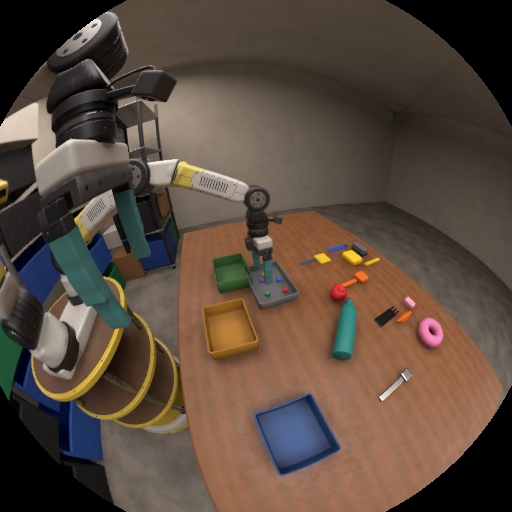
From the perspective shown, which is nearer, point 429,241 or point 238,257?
point 238,257

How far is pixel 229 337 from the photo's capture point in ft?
1.502

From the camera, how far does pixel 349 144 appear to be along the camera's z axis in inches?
124.37

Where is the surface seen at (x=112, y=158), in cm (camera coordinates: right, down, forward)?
(-13.0, -8.8, 10.0)

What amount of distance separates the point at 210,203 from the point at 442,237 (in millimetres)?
5583

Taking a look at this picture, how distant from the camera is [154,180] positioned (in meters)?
0.359

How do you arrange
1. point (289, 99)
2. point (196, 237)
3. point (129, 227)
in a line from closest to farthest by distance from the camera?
point (129, 227)
point (196, 237)
point (289, 99)

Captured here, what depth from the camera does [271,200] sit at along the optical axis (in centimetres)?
343.3

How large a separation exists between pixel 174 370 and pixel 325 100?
470.9cm

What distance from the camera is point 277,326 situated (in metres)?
0.487

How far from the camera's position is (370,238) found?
2.487 metres

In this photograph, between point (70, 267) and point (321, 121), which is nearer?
point (70, 267)

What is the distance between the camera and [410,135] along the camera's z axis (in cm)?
267.3

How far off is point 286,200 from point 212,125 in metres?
2.135

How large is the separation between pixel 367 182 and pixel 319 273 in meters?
4.874

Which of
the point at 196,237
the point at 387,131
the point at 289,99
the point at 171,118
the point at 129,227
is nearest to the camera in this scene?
the point at 129,227

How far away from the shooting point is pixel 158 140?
1.837m

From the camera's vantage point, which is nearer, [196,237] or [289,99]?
[196,237]

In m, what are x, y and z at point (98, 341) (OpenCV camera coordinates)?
(-0.458, 0.249, 0.308)

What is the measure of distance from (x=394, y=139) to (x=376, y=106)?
4.223ft

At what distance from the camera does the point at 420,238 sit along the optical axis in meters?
2.451

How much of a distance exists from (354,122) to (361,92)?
1013mm

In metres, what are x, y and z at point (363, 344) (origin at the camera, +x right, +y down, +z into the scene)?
(0.316, 0.260, 0.393)
